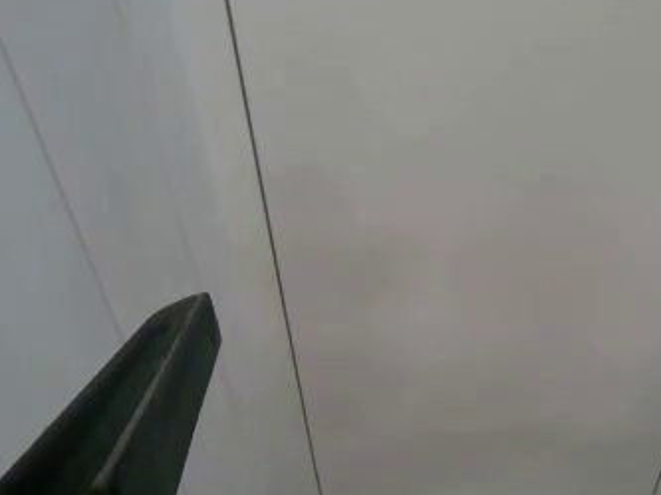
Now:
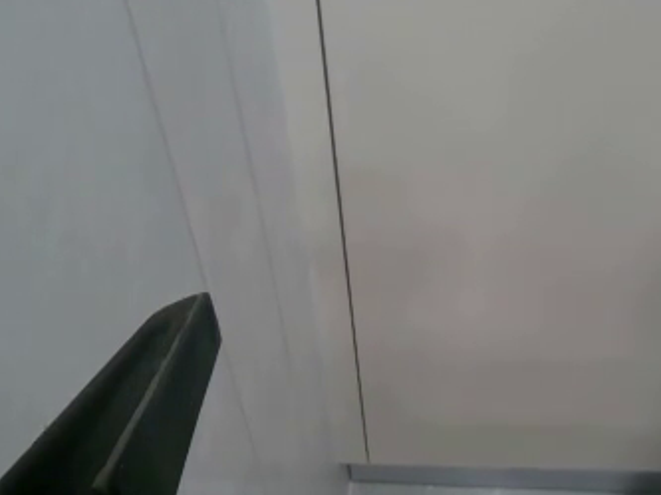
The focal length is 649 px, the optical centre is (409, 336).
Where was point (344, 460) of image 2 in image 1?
out of view
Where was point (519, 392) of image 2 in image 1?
[464, 439]
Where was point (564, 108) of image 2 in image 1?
[483, 188]
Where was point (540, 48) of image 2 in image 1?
[456, 137]
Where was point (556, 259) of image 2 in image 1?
[488, 320]
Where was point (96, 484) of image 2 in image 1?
on the gripper
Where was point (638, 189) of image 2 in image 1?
[559, 255]
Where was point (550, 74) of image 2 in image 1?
[467, 159]
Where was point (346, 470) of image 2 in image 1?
out of view
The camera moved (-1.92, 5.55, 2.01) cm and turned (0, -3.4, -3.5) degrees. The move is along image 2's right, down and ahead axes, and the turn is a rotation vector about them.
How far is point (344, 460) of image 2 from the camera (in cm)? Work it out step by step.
In image 1: out of view, so can't triangulate
Depth by eye ≈ 72.5 cm
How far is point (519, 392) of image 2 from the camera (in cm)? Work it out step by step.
In image 1: (464, 439)
Lens distortion: small
With the camera's turn undone = (464, 439) rotated by (0, 3.4, 3.5) degrees = (497, 444)
Disparity in y = 444 - 392 = 52 px
Pixels from centre = 444 - 336 = 108 px
Depth = (focal length · move down - pixels from centre · move ahead) / disparity = (649 · 5.55 - 108 · 2.01) / 52 = (3601.95 - 217.08) / 52 = 3384.87 / 52 = 65.1 cm
